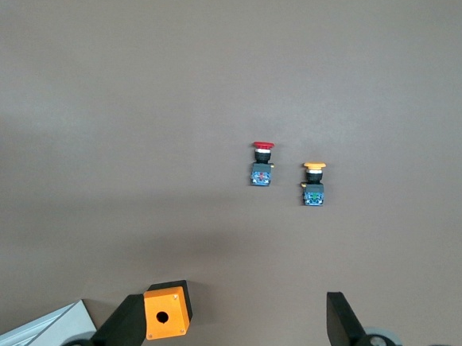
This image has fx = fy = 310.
So how far away from us is the red cap in this picture? Report lengths in cm.
~54 cm

Estimate the sideways and vertical offset of the red cap from the gripper's line of sight. Report lengths in cm.
2 cm to the right, then 9 cm up

